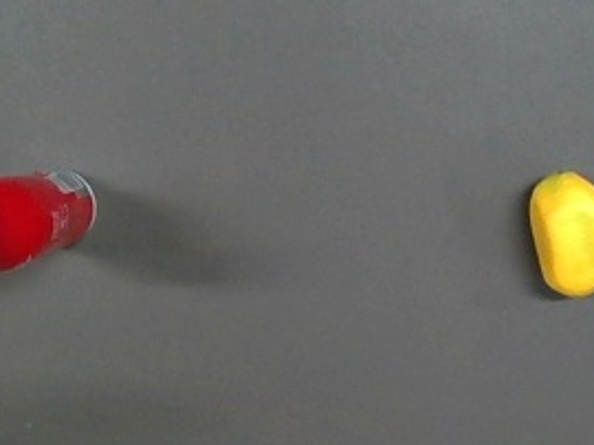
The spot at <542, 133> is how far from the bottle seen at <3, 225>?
34.8 cm
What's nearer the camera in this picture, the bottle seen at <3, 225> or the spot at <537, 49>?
the bottle seen at <3, 225>
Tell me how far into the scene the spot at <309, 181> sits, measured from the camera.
57.7 cm
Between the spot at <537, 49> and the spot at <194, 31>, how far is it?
22.7 cm
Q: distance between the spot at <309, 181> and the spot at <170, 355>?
15.4 cm
